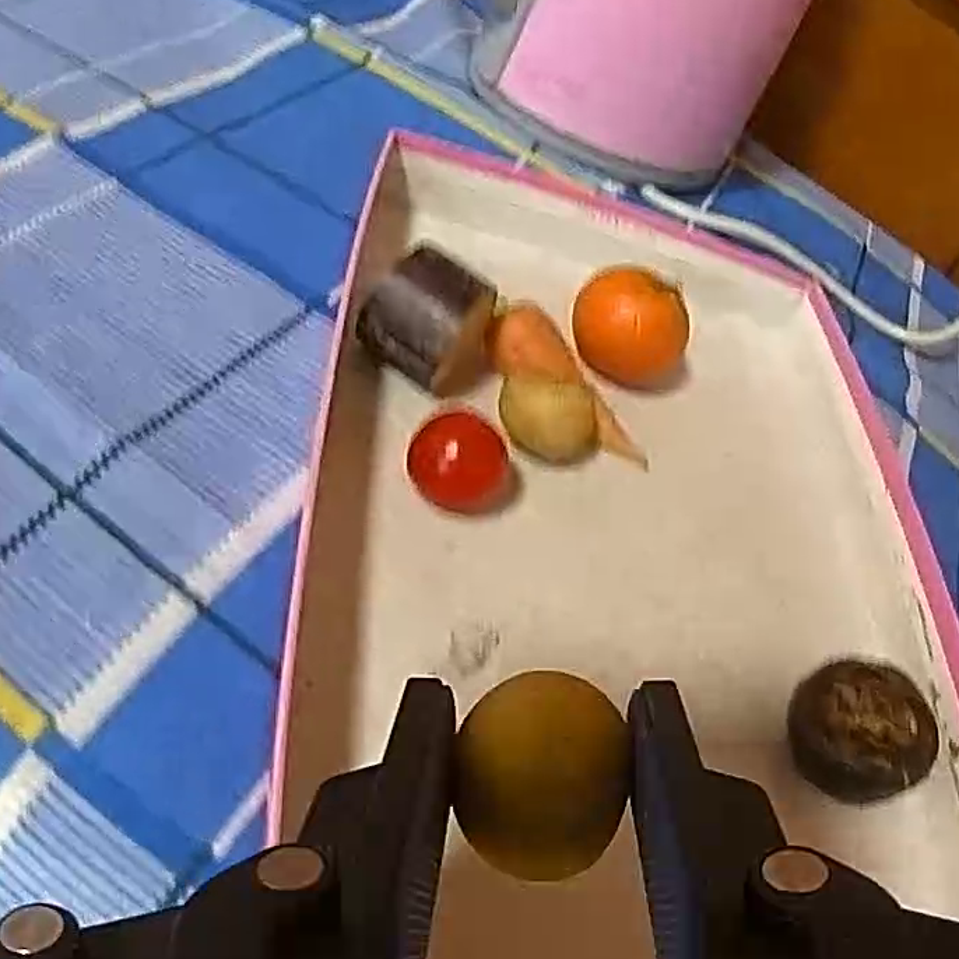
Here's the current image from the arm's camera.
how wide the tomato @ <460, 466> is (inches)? Roughly 1.0 in.
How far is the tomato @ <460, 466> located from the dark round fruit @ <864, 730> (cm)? Roughly 12.5 cm.
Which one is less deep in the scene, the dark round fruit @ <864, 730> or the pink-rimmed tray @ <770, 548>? The dark round fruit.
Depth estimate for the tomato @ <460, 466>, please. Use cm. Roughly 21.6 cm.
